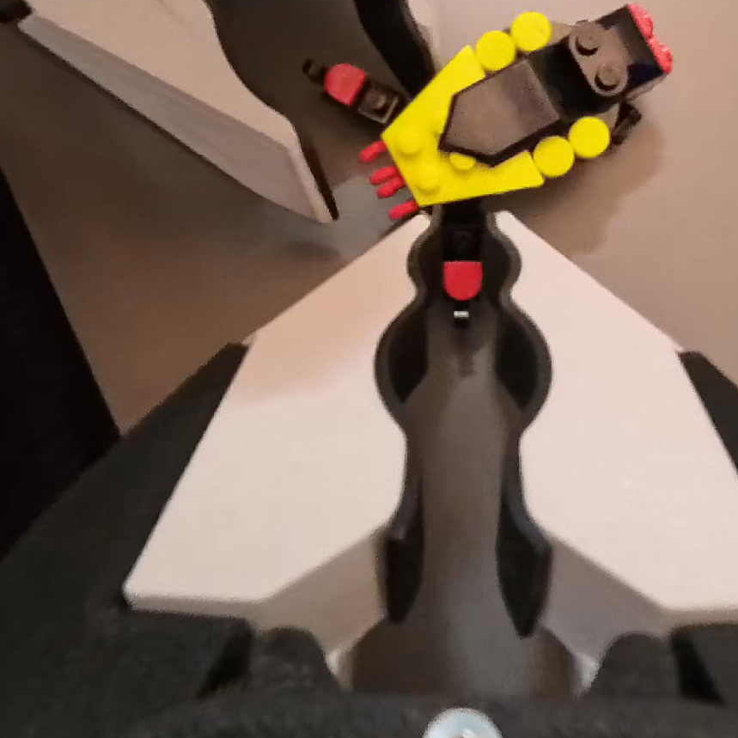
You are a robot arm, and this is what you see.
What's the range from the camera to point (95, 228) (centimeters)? 17.0 cm
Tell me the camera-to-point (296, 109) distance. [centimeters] 15.9 cm
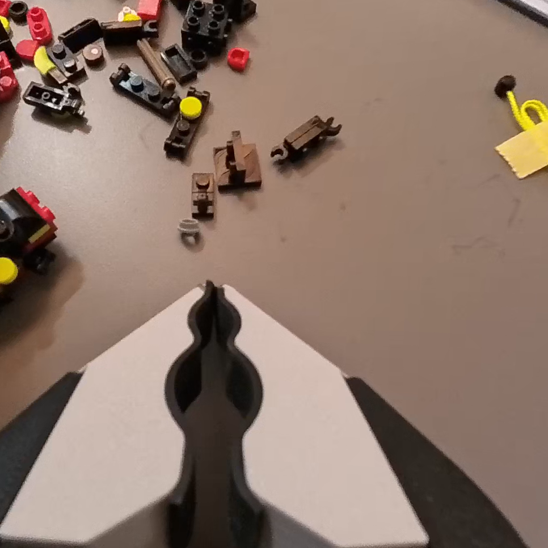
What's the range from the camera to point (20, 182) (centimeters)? 16.2 cm
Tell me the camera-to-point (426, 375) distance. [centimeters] 15.5 cm
